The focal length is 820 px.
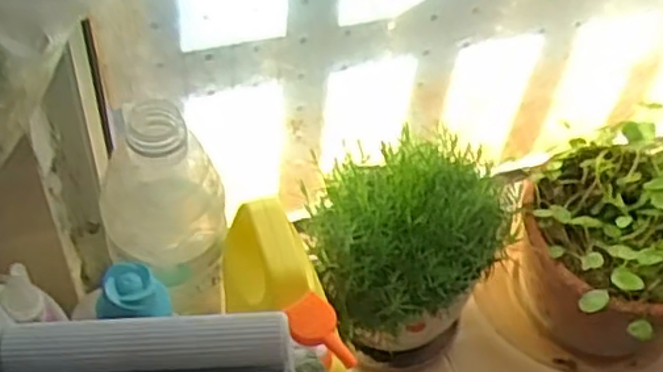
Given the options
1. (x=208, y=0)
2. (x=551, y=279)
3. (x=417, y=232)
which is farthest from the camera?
(x=551, y=279)

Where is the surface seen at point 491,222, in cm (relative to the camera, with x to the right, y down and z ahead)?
(12.9, 3.0, 66.1)

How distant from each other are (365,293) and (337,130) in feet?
0.581

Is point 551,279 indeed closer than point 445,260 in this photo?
No

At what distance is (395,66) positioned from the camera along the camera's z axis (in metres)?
0.708

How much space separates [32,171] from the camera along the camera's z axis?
559mm

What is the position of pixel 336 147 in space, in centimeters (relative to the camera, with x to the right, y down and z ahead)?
(0.4, -3.5, 75.6)

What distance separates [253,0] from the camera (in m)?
0.605

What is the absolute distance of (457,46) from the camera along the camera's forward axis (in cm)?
71.8

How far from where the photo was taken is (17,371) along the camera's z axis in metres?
0.334

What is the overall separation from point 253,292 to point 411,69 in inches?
10.17

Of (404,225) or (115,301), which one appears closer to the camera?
(115,301)

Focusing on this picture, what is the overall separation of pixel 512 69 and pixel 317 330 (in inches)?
15.03

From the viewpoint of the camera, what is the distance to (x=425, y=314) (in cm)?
64.4

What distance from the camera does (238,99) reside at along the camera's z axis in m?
0.686

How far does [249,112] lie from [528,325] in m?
0.344

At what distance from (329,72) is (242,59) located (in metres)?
0.080

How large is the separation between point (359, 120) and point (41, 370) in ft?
1.496

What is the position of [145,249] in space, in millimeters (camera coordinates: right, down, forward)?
(-162, 55, 716)

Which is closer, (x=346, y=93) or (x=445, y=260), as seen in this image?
(x=445, y=260)

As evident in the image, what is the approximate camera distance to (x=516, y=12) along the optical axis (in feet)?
2.343

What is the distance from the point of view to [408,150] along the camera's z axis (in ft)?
2.323

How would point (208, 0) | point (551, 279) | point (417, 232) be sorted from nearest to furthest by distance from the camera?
point (208, 0), point (417, 232), point (551, 279)
